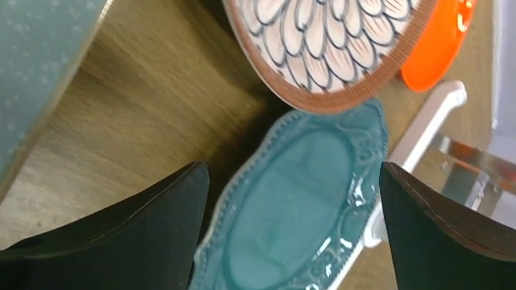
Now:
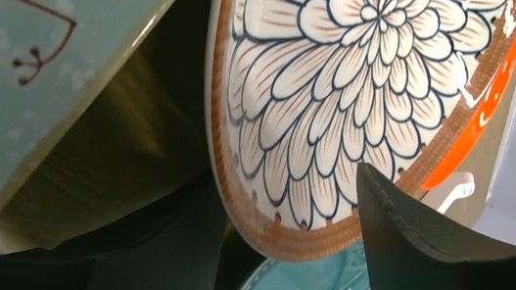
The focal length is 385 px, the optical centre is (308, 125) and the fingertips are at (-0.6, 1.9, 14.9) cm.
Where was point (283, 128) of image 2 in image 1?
[274, 10]
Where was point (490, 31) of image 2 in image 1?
out of view
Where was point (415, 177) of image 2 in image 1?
[395, 60]
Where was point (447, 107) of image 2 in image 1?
[414, 0]
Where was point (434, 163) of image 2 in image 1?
[409, 47]
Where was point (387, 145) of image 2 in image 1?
[366, 36]
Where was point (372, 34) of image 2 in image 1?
out of view
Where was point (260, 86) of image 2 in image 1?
out of view
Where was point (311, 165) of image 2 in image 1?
[303, 46]
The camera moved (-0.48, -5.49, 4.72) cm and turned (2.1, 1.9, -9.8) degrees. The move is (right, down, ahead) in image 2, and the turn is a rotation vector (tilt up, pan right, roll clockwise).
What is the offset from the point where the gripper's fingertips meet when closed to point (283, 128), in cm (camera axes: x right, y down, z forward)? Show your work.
In image 1: (274, 10)
Lens distortion: small
With the camera's turn undone = (274, 10) rotated by (-2.1, -1.9, 9.8) degrees = (280, 20)
Shift in y = 20 - 128 = -108 px
Pixels from centre = 20 - 125 = -105 px
Depth = (focal length * move down - pixels from centre * move ahead) / shift = (385 * (-5.49) - (-105) * 4.72) / (-108) = (-2113.65 - (-495.6)) / (-108) = -1618.05 / (-108) = 15.0 cm
Right of the camera = (x - centre x) * depth / focal length = (283 - 308) * 15.0 / 385 = -1.0 cm
Down from the camera = (y - centre y) * depth / focal length = (128 - 125) * 15.0 / 385 = 0.1 cm
Offset = (right, down, depth) - fingertips = (-1.0, 0.1, 15.0) - (-0.6, 1.9, 14.9) = (-0.4, -1.8, 0.1) cm
If I closed now, would that point be between the fingertips? maybe
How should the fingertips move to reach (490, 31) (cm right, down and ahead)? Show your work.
In image 1: out of view, so can't triangulate
Estimated depth: about 21.9 cm
Right of the camera: about 10.5 cm
Down from the camera: about -5.4 cm
Offset = (right, down, depth) - fingertips = (10.5, -5.4, 21.9) - (-0.6, 1.9, 14.9) = (11.1, -7.3, 7.0) cm
If I closed now, would that point be between the fingertips? no
